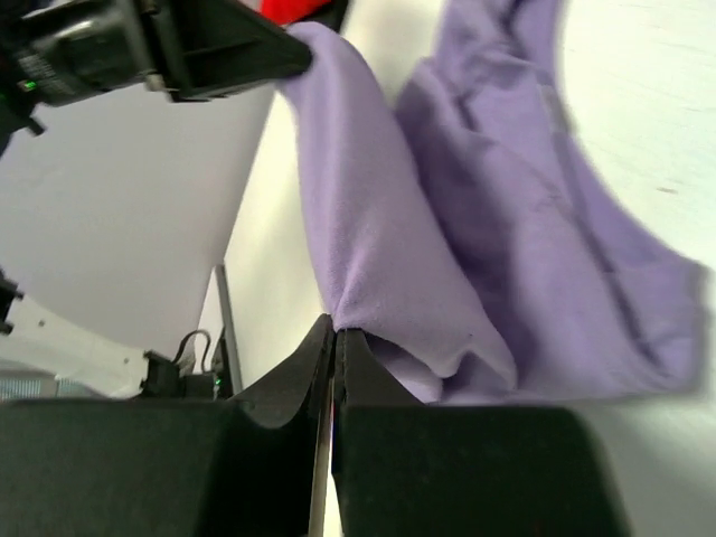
Q1. Depth check: which is nearer the camera, the spot at (x=344, y=258) or the lavender t-shirt seen at (x=492, y=225)? Use a full sentence.
A1. Comparing how far the spot at (x=344, y=258) and the lavender t-shirt seen at (x=492, y=225) are from the camera, the nearer is the spot at (x=344, y=258).

Q2. Depth reading at the spot at (x=90, y=351)? Use a full sentence.
A2. The estimated depth of the spot at (x=90, y=351) from the camera is 55.7 centimetres.

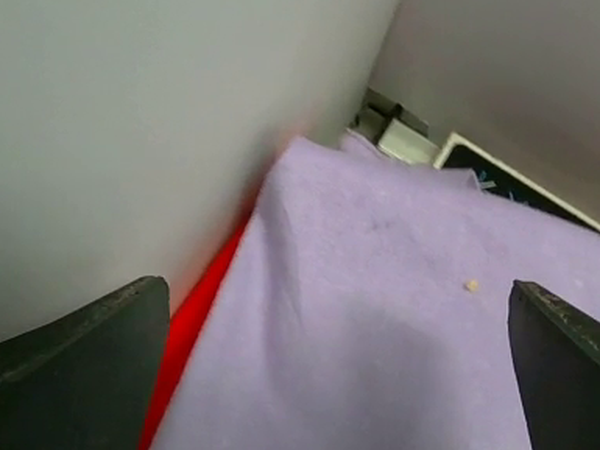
Q3. Depth reading at the red t-shirt seen at (x=190, y=329)? Use a full sentence.
A3. The estimated depth of the red t-shirt seen at (x=190, y=329) from the camera is 21.1 centimetres.

